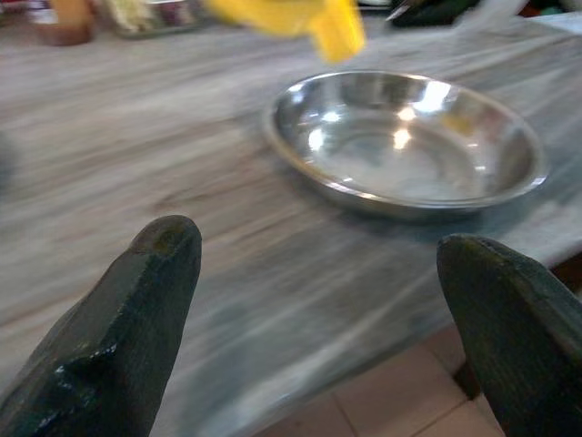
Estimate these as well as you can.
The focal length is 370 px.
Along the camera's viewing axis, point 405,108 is 0.267 m out.
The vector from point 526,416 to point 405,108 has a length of 0.234 m.
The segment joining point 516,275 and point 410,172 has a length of 0.164 m.
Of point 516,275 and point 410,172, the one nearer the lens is point 516,275.
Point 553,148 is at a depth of 0.264 m.
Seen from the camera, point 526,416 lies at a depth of 0.066 m.
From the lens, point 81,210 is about 0.198 m away.
